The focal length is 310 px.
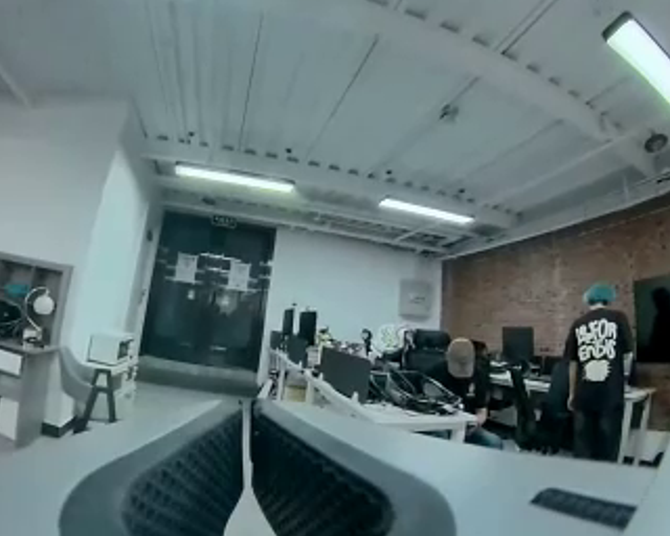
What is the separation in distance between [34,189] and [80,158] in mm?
529

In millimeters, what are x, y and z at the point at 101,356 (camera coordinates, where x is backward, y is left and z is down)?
(-2397, 2134, 890)

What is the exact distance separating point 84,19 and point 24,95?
3.850ft

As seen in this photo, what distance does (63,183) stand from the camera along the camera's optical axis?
207.4 centimetres

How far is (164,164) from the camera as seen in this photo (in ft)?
12.870

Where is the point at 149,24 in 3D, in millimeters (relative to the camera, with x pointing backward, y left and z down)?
(-1694, 1266, -1840)

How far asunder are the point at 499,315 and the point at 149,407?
18.671 feet

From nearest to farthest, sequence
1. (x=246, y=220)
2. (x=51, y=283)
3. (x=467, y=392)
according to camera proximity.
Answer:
(x=51, y=283) → (x=467, y=392) → (x=246, y=220)

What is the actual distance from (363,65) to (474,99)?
1076 mm

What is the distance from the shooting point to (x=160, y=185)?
4.362m

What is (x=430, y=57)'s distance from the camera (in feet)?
6.363

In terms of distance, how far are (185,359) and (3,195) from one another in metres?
3.645

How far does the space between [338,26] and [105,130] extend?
2.273m

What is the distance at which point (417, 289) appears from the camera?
6107mm

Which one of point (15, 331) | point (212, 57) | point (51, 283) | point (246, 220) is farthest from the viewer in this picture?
point (246, 220)

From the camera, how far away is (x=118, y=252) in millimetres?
2890

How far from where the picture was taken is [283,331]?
16.745 feet

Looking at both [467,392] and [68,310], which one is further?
[467,392]

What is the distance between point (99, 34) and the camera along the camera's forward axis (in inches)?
65.30

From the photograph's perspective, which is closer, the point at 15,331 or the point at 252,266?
the point at 15,331

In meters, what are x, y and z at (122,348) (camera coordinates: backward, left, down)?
(-2.602, 2.034, 0.838)

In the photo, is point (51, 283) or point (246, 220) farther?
point (246, 220)

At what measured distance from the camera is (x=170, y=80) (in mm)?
2330
